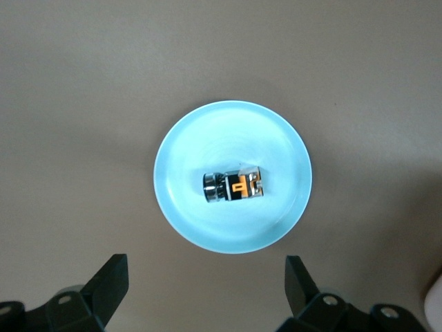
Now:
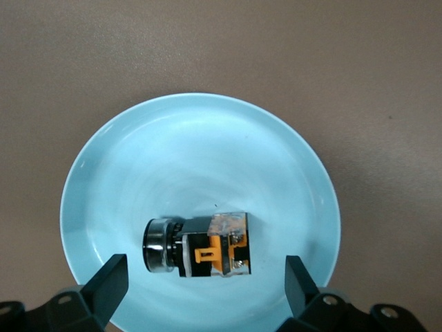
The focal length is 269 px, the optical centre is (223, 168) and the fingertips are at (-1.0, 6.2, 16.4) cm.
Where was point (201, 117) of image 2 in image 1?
[229, 113]
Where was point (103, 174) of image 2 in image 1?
[175, 151]
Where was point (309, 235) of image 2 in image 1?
[295, 176]
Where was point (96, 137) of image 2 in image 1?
[171, 131]
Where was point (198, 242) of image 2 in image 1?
[234, 180]
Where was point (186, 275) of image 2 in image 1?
[228, 199]
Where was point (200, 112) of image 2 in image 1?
[228, 111]
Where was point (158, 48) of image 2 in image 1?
[201, 77]
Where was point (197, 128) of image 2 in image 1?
[227, 120]
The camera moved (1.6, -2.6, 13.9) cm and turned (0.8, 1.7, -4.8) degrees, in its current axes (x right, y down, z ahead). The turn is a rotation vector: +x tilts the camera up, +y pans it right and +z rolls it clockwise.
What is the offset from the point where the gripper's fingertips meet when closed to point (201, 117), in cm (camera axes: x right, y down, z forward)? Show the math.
Match in image 1: (229, 113)
Lens distortion: small
Without the rotation = (229, 113) rotated by (-0.8, -1.7, 4.8) degrees = (225, 117)
Disparity in x = 225 − 201 = 24 px
Pixels from centre = 225 − 223 = 2 px
Depth = (focal length × move right − pixels from centre × move ahead) / disparity = (269 × 1.6 − 2 × 13.9) / 24 = (430.4 − 27.8) / 24 = 402.6 / 24 = 16.8 cm
Right of the camera = (x − centre x) × depth / focal length = (201 − 223) × 16.8 / 269 = -1.4 cm
Down from the camera = (y − centre y) × depth / focal length = (117 − 168) × 16.8 / 269 = -3.2 cm
Offset = (right, down, depth) − fingertips = (-1.4, -3.2, 16.8) − (-1.0, 6.2, 16.4) = (-0.4, -9.4, 0.4) cm
Is that point where the fingertips would close? no
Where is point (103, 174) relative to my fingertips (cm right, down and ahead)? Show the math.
Match in image 1: (175, 151)
Lens distortion: small
Without the rotation = (175, 151) rotated by (-0.8, -1.7, 4.8) degrees = (168, 150)
Disparity in x = 168 − 103 = 65 px
Pixels from centre = 168 − 223 = -55 px
Depth = (focal length × move right − pixels from centre × move ahead) / disparity = (269 × 1.6 − (-55) × 13.9) / 65 = (430.4 − (-764.5)) / 65 = 1194.9 / 65 = 18.4 cm
Right of the camera = (x − centre x) × depth / focal length = (103 − 223) × 18.4 / 269 = -8.2 cm
Down from the camera = (y − centre y) × depth / focal length = (174 − 168) × 18.4 / 269 = 0.4 cm
Offset = (right, down, depth) − fingertips = (-8.2, 0.4, 18.4) − (-1.0, 6.2, 16.4) = (-7.2, -5.8, 2.0) cm
Is that point where the fingertips would close? no
